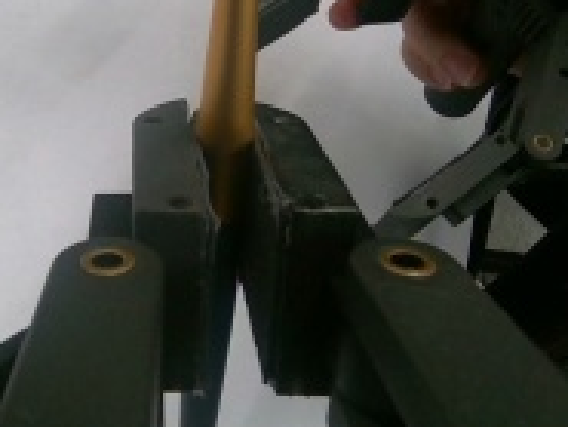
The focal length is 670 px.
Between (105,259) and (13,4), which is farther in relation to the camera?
(13,4)

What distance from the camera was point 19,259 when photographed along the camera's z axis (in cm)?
20.5

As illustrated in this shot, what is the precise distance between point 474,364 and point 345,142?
0.288 m

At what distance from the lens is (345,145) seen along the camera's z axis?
34.7 cm

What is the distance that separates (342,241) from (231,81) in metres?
0.029

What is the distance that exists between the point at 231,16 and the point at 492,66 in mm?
168

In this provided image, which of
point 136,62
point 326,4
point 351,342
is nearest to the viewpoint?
point 351,342

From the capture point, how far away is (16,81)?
0.777 feet

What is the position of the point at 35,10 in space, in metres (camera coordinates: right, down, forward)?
(-0.103, -0.084, 0.259)

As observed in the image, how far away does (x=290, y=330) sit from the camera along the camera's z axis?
0.086 metres

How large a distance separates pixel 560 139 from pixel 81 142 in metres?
0.156

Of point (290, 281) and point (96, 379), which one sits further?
point (290, 281)

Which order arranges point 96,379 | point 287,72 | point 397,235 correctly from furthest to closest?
point 287,72, point 397,235, point 96,379

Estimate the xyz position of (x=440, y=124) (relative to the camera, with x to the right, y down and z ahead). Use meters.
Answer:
(0.089, -0.053, 0.415)

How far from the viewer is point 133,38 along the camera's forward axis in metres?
0.289

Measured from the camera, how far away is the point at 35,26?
0.836ft

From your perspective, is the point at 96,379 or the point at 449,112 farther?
the point at 449,112

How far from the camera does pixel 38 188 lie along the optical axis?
0.222 metres

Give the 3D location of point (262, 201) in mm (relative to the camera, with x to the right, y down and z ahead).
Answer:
(-3, -2, 90)

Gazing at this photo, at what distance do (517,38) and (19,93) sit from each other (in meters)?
0.171

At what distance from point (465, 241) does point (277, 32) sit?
19.8 cm

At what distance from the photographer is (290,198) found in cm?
8.3

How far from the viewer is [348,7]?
0.797 feet
